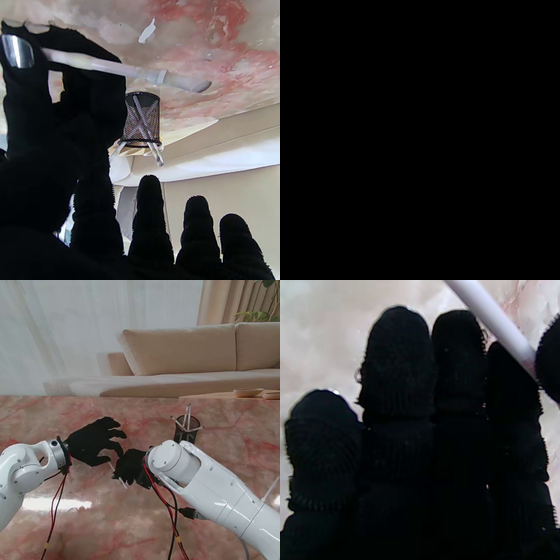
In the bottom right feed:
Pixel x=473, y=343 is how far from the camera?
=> 0.093 meters.
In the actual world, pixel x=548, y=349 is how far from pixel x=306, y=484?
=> 0.077 meters.
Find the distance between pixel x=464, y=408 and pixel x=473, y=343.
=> 0.023 meters.
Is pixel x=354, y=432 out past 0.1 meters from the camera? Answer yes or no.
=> No.
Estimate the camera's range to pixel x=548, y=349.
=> 0.072 meters.
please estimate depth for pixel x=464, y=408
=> 0.092 meters.
